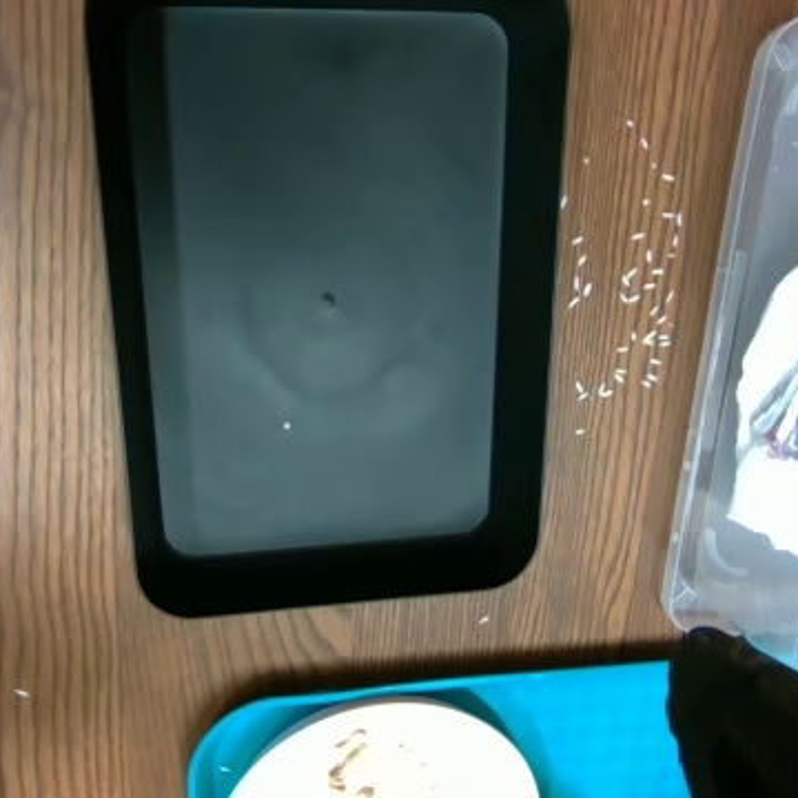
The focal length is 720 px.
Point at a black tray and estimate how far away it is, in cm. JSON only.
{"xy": [331, 134], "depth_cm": 31.6}
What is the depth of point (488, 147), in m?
0.329
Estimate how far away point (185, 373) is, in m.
0.332
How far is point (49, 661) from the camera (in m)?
0.360
